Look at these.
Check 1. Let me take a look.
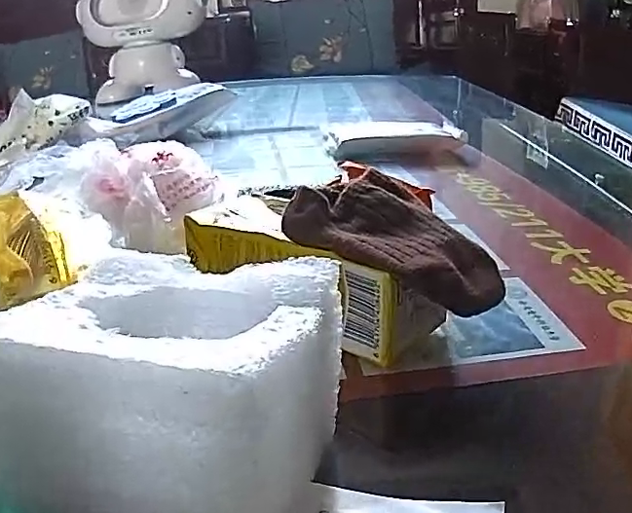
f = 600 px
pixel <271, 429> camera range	11.9 centimetres
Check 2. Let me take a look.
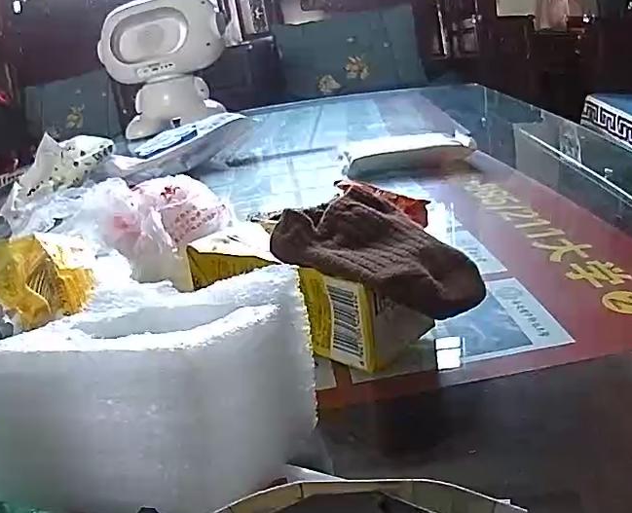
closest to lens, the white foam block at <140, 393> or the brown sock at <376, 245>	the white foam block
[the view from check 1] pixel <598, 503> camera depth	15.0 centimetres
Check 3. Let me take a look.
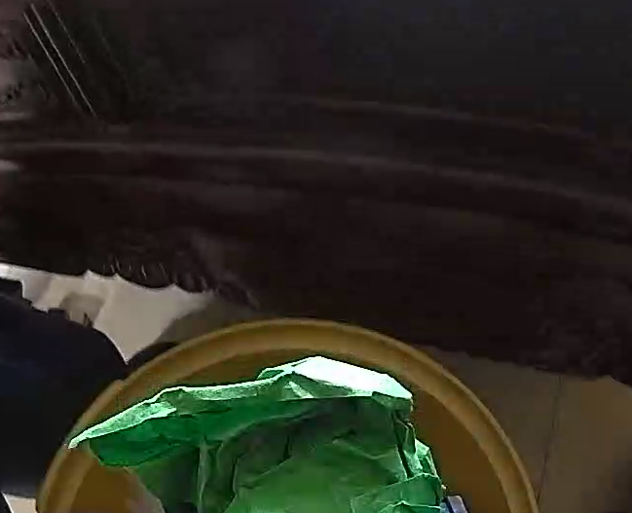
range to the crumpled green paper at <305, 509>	10.3 centimetres
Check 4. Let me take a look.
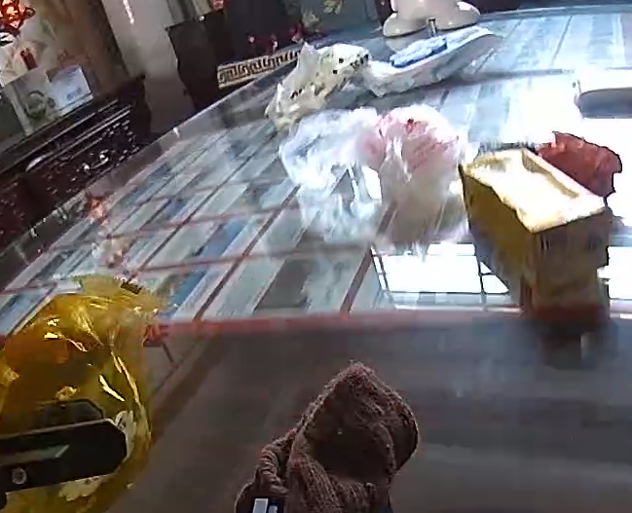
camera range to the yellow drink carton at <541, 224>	28.0 centimetres
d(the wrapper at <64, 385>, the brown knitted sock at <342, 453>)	9.9 centimetres
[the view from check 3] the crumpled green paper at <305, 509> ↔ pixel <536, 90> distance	19.3 centimetres
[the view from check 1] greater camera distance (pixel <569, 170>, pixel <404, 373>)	pixel <569, 170>
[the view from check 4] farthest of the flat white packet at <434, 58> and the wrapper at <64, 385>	the flat white packet
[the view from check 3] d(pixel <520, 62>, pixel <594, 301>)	13.4 centimetres
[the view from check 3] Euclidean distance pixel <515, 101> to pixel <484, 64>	2.1 centimetres
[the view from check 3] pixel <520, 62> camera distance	21.9 centimetres
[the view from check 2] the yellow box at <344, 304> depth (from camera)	22.8 centimetres
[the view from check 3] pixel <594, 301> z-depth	28.5 centimetres
